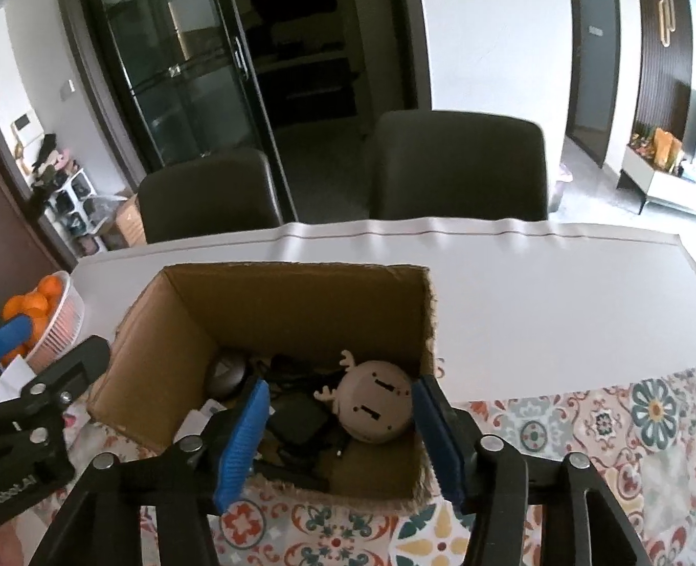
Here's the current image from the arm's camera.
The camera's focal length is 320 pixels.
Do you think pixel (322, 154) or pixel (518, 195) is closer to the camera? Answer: Pixel (518, 195)
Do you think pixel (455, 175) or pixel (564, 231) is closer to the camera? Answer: Pixel (564, 231)
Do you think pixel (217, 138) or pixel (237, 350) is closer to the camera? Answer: Pixel (237, 350)
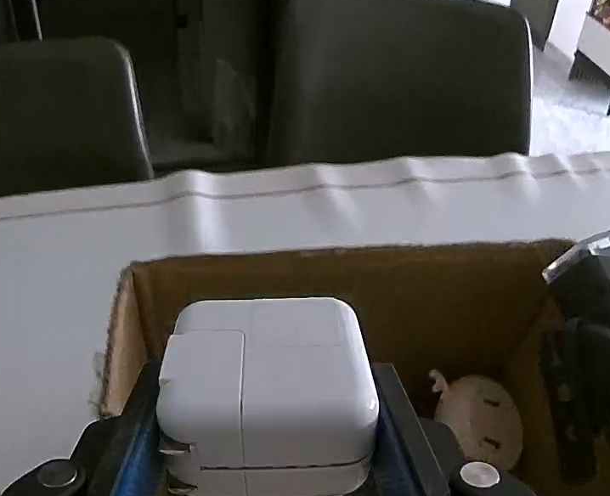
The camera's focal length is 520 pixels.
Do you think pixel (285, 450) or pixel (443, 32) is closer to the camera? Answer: Pixel (285, 450)
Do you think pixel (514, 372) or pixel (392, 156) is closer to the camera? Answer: Pixel (514, 372)
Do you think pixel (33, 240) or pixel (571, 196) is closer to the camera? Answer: Pixel (33, 240)
